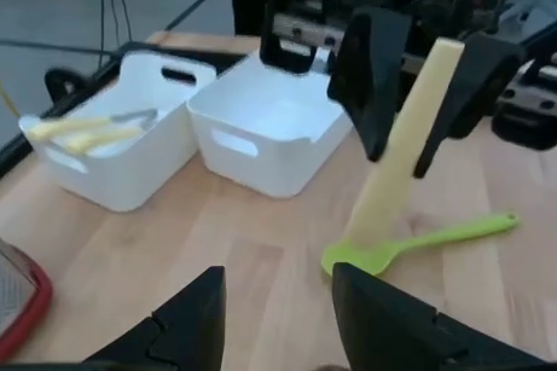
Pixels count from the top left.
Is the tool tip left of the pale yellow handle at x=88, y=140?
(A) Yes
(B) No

B

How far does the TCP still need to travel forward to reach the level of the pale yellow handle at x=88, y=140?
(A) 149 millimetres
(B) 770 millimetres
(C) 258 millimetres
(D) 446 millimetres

C

